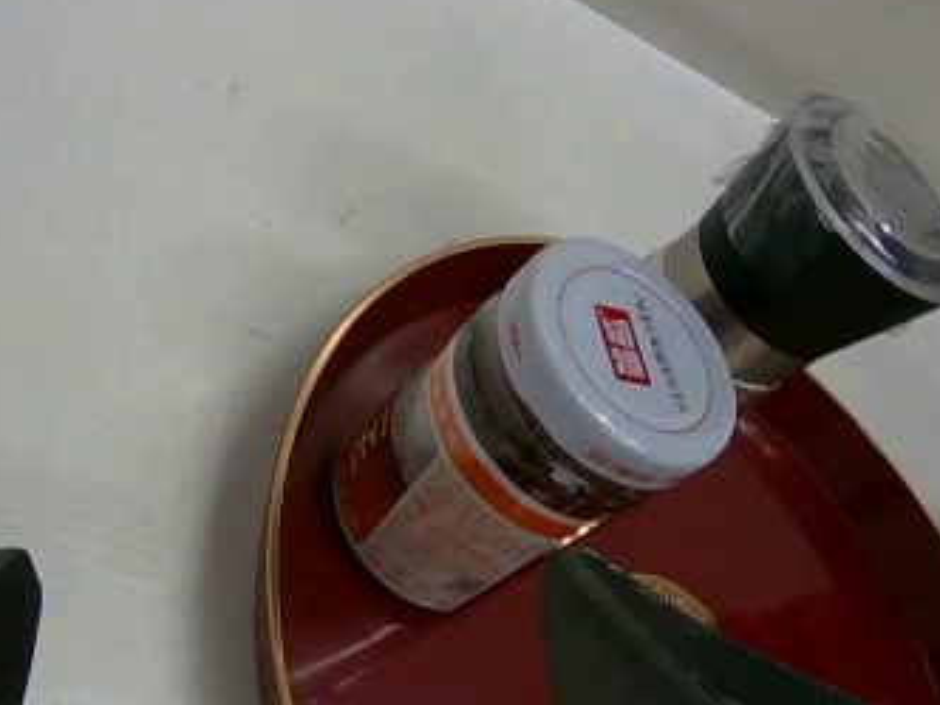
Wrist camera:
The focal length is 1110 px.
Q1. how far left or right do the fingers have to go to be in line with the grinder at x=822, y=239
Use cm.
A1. The side offset from the fingertips to the grinder at x=822, y=239 works out to 12.0 centimetres to the right.

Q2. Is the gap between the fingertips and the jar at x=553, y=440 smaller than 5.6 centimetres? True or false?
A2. False

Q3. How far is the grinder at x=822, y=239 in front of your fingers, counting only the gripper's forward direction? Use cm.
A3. The forward distance from the fingertips along the approach axis to the grinder at x=822, y=239 is 11.6 centimetres.

